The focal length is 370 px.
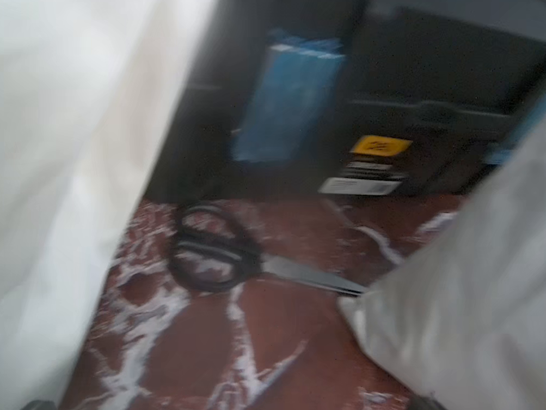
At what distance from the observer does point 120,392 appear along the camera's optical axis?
0.629ft

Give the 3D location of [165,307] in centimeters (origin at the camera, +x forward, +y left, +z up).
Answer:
(23.0, 7.1, -6.2)

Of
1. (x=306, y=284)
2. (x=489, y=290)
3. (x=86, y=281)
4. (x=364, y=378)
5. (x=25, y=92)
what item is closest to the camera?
(x=25, y=92)

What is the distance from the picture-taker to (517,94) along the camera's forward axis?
316mm

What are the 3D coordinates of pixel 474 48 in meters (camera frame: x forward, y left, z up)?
(0.259, -0.130, 0.097)

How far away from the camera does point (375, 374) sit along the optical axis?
0.874 ft

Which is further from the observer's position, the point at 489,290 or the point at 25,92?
the point at 489,290

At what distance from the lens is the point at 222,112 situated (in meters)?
0.207

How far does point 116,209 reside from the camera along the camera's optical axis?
0.178 m

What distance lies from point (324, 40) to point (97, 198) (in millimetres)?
144

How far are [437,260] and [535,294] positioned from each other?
52 millimetres

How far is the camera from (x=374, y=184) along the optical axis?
35.4 centimetres

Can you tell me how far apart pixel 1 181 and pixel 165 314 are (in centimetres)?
17.0

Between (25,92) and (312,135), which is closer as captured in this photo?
(25,92)

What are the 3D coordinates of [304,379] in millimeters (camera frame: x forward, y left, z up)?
(242, -18, -106)

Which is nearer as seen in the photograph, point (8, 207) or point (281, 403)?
point (8, 207)

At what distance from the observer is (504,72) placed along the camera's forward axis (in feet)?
0.950

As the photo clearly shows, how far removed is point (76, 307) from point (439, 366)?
212 mm

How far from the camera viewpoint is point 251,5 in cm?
17.0

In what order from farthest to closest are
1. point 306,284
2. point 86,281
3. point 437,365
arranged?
point 306,284, point 437,365, point 86,281

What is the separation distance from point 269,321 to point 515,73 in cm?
24.9

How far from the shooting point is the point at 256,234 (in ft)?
0.974
